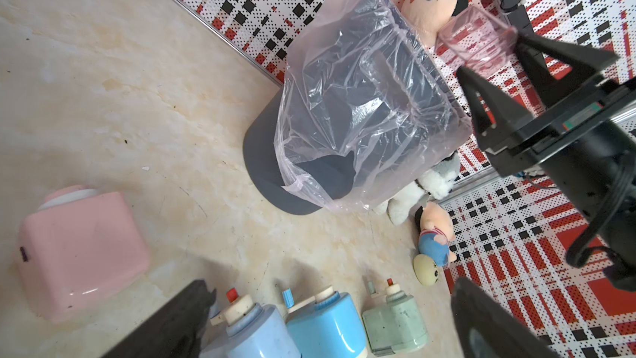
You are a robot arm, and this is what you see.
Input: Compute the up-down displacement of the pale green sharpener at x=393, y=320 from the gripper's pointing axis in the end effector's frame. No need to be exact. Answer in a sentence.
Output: Move 31 cm down.
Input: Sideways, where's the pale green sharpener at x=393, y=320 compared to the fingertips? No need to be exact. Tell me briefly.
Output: 10 cm right, more or less.
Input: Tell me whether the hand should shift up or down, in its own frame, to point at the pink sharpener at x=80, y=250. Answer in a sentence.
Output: It's down in the gripper's frame.
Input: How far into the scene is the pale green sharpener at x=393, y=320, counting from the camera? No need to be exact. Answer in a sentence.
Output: I'd say 39 cm.
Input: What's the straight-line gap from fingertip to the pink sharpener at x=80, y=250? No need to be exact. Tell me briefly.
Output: Around 18 cm to the pink sharpener at x=80, y=250.
